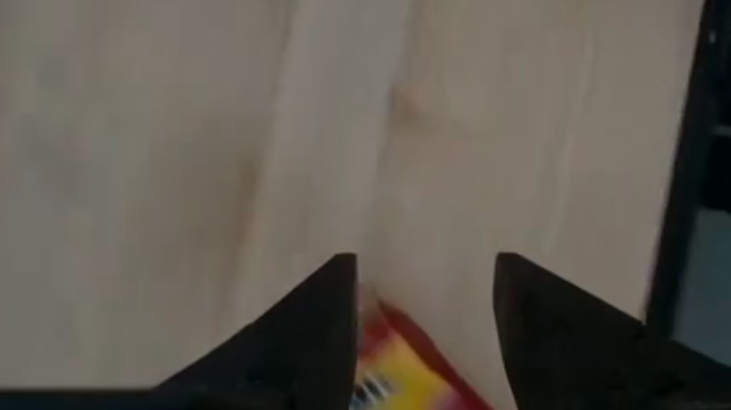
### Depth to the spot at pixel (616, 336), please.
7.1 cm

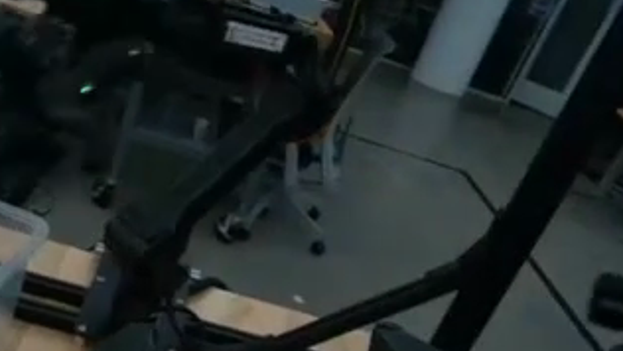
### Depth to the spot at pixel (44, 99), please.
46.7 cm

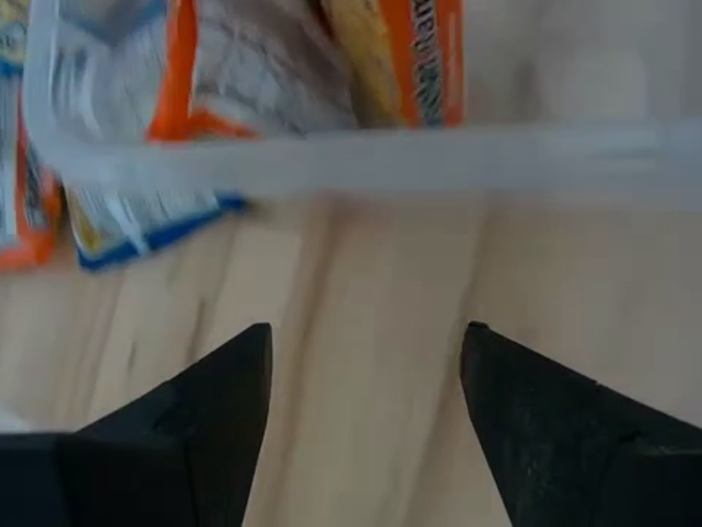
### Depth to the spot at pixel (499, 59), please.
24.9 cm

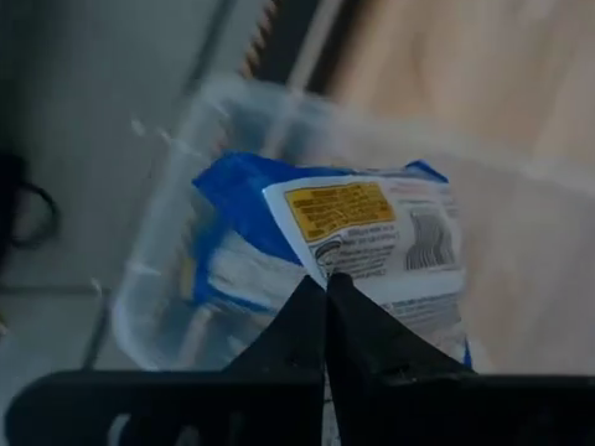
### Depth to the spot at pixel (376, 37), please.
37.1 cm

